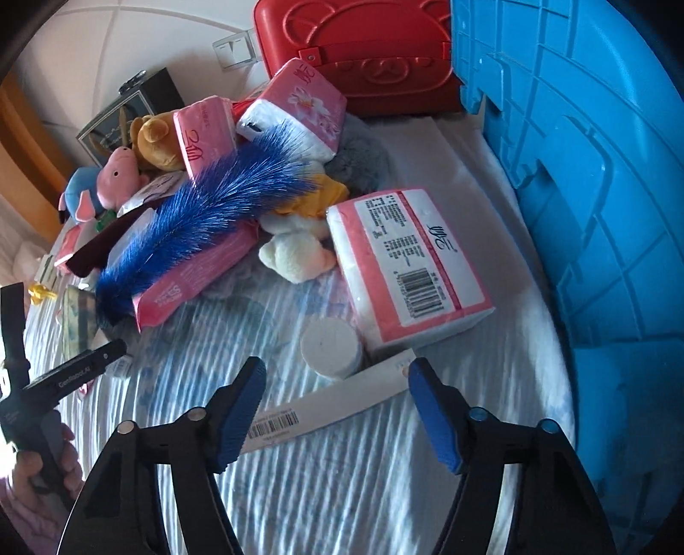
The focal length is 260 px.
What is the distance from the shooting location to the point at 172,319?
0.743 ft

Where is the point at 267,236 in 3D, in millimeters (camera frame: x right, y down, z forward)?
(-65, -51, 240)

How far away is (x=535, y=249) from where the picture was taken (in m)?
0.189

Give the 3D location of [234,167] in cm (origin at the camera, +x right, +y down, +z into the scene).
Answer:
(-7.5, -9.1, 16.9)

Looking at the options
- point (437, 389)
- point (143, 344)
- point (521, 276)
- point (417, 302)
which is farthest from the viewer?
point (143, 344)

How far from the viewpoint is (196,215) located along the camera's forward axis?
0.541ft

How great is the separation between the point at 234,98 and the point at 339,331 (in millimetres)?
592

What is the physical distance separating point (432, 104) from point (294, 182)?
268 millimetres

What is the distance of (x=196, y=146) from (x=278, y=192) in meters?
0.095

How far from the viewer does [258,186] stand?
167 millimetres

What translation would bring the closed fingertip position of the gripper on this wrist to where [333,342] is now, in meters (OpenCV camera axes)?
(-0.003, -0.009, 0.010)

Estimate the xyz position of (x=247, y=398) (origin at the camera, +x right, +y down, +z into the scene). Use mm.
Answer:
(-33, 41, 89)

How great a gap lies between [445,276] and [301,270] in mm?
105

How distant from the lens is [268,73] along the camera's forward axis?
0.256 metres

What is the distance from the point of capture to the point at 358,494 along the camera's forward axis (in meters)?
0.141

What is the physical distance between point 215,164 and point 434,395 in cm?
20.5

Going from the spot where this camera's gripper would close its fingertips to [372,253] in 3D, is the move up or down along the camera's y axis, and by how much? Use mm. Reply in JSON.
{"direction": "up", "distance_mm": 60}

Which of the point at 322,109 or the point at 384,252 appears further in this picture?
the point at 322,109

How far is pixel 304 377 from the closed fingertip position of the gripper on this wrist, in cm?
6.7

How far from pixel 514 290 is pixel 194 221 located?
250 mm

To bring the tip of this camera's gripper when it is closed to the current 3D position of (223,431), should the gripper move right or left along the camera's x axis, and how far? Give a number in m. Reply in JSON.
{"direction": "left", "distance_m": 0.035}

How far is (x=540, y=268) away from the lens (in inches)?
7.11

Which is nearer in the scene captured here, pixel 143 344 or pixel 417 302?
pixel 417 302

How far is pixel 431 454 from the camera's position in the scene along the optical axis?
0.145 m

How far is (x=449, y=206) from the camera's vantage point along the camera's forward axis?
0.722 ft

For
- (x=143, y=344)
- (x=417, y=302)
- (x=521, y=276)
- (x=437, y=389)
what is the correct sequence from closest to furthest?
1. (x=437, y=389)
2. (x=417, y=302)
3. (x=521, y=276)
4. (x=143, y=344)

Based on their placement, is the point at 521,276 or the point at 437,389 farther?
the point at 521,276
